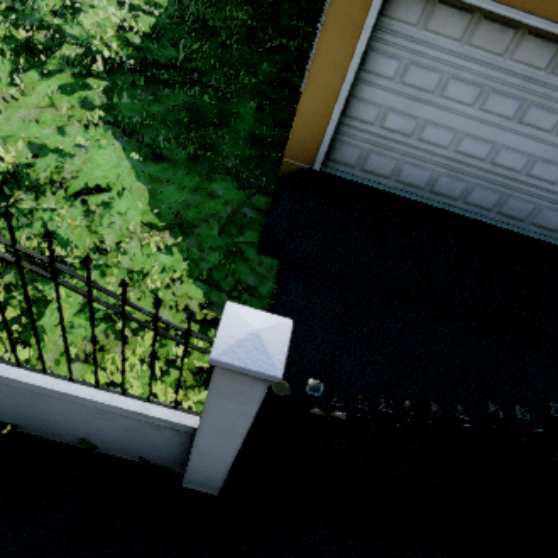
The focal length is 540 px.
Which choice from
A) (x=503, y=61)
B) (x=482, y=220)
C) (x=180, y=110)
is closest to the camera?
(x=503, y=61)

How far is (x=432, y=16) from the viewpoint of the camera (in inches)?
234

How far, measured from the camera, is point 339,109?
6736mm

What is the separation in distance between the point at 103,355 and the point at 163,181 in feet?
8.80

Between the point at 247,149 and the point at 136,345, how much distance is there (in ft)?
11.9

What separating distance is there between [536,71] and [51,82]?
20.7 ft

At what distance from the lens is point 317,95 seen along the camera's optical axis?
6693 mm

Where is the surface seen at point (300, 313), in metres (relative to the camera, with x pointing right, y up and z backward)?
(0.25, -0.44, -6.40)

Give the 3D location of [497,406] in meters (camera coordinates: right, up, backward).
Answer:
(1.39, -0.82, -3.39)

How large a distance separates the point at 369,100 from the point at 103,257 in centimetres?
367

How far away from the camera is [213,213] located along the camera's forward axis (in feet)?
23.2

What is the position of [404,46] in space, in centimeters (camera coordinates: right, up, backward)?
(139, 253, -621)

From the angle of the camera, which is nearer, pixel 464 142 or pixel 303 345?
pixel 303 345

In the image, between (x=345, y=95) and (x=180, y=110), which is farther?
(x=180, y=110)

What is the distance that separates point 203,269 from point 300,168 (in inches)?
82.4

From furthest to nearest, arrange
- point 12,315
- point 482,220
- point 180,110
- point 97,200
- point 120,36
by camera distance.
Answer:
point 120,36
point 180,110
point 482,220
point 97,200
point 12,315

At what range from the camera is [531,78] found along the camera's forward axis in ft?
20.4

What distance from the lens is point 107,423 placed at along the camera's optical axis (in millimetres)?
4438

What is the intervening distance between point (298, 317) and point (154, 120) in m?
3.68

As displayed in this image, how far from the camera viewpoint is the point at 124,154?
734 centimetres

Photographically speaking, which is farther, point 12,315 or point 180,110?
point 180,110

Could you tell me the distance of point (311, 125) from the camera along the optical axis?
7007 mm

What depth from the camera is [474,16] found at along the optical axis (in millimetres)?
5861
